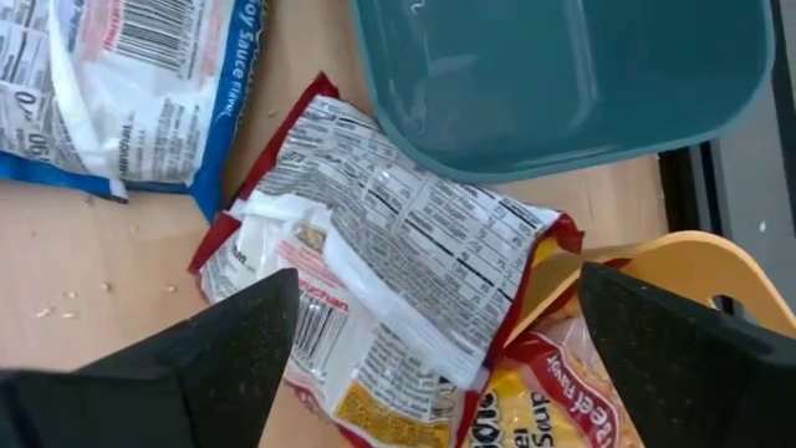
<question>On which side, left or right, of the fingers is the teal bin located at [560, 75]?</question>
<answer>Right.</answer>
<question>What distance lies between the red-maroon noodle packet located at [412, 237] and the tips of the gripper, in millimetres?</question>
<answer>36mm.</answer>
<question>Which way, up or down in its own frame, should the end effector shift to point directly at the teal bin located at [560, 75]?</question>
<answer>Up.</answer>
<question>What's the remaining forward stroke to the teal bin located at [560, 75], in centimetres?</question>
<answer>13.8cm.</answer>
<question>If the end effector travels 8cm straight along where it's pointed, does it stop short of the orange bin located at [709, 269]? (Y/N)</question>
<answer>N.</answer>
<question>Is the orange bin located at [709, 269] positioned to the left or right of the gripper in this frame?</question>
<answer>Right.</answer>
